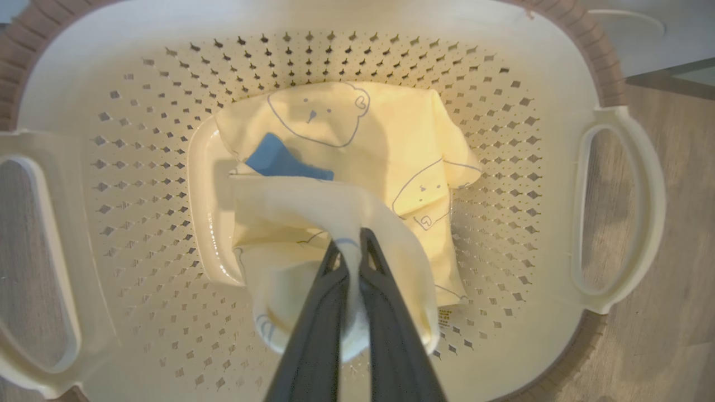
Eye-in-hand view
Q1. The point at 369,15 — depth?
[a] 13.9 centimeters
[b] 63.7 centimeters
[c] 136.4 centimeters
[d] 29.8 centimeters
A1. a

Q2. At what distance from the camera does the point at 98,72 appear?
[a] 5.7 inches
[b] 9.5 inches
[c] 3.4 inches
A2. a

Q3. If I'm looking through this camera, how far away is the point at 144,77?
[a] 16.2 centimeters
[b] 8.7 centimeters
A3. a

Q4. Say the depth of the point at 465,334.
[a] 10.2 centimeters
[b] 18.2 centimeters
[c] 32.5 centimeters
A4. b

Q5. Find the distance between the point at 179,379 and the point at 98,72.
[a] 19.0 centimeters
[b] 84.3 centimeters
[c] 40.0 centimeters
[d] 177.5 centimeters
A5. a

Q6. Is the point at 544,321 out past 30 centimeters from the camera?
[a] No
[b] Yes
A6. a

